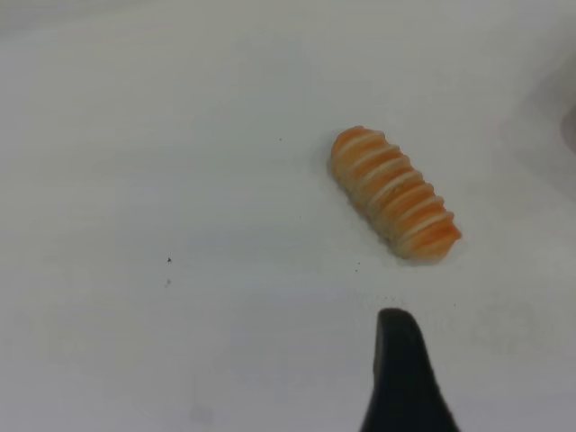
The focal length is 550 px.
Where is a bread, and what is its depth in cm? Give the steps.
Location: (400, 206)
Opposite edges: (340, 134), (443, 255)
Size in pixels = sqrt((443 - 340)^2 + (255 - 134)^2) = 159 px
Real size: about 14.5 cm
Distance = focal length * real size / size in pixels = 550 * 14.5 / 159 = 50.2 cm
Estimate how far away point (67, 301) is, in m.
0.47
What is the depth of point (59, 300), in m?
0.47
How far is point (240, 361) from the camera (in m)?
0.45
